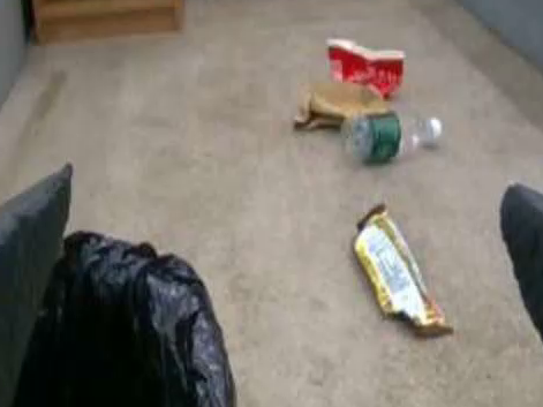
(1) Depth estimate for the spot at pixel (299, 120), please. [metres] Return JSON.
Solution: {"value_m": 1.061}
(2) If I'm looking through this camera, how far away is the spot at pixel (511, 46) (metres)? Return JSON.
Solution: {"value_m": 1.353}
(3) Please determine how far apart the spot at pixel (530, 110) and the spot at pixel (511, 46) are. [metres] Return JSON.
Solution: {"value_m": 0.285}
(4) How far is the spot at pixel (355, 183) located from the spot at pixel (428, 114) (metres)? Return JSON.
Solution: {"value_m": 0.271}
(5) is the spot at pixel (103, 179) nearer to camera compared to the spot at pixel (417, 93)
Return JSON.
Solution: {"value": true}
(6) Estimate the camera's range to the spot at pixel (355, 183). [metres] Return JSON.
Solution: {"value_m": 0.930}
